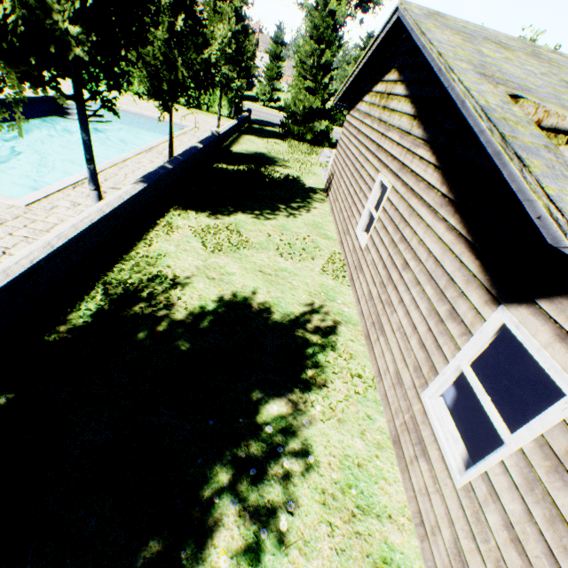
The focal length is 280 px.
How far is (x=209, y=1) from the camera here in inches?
600

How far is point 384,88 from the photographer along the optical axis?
7.88 metres

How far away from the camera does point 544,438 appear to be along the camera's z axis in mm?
2197

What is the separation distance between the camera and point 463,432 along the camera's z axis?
4.57m

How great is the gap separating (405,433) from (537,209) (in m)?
3.16

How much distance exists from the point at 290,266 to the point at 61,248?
187 inches

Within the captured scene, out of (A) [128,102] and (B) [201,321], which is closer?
(B) [201,321]

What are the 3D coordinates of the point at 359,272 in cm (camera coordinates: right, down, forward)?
(182, -27, 683)

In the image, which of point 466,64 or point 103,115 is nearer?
point 466,64

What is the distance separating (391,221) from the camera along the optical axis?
5676 mm

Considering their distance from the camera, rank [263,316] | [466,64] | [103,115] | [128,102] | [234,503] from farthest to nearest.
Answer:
[128,102] > [103,115] > [263,316] > [466,64] > [234,503]

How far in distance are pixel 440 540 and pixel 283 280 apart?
503 centimetres

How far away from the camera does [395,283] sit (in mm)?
5012

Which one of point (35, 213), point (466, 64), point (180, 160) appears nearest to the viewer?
point (466, 64)

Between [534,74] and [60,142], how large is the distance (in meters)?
20.2

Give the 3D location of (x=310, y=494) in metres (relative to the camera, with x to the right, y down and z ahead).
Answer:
(0.31, 2.52, 3.39)

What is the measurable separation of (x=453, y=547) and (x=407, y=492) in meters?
0.82

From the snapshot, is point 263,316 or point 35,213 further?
point 35,213

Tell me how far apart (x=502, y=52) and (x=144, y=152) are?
12.2m

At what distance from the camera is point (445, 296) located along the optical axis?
366 cm

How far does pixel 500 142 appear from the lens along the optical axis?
246 centimetres

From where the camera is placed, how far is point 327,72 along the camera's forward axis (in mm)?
20719

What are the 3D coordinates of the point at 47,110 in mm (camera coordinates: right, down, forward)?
(-13520, -9918, 16234)
